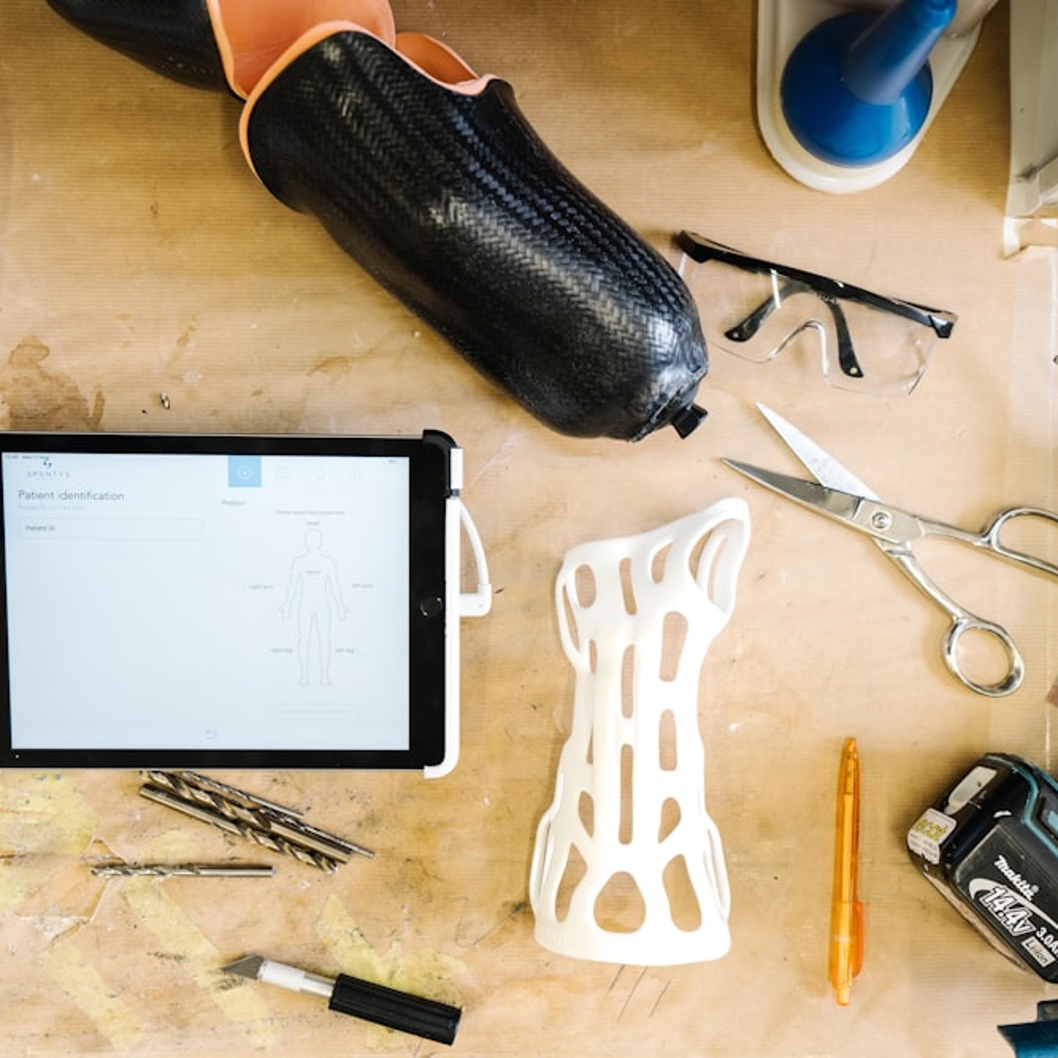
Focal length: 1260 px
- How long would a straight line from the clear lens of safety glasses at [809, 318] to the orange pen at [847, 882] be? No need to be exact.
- 0.29 m.
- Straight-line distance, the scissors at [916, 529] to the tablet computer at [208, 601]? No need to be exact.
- 0.36 m.
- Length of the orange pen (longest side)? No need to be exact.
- 0.14 m.
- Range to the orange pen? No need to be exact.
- 0.65 m.
